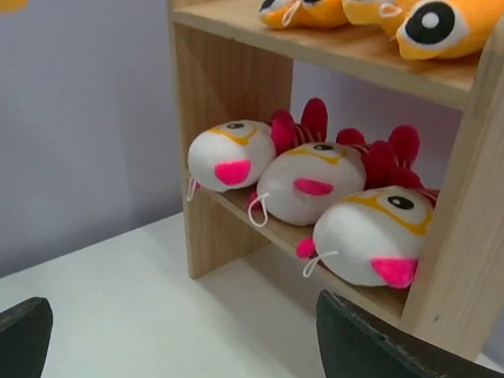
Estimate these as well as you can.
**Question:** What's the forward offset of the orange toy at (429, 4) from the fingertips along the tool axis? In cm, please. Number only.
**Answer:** 22.6

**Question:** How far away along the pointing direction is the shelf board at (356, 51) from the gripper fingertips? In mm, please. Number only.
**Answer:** 272

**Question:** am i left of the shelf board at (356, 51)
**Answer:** yes

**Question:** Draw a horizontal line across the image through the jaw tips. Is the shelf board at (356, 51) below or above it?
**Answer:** above

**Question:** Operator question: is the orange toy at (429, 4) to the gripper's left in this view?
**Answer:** no

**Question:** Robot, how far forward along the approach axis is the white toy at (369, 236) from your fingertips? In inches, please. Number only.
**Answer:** 7.1

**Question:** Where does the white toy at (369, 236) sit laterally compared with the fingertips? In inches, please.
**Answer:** 6.0 right

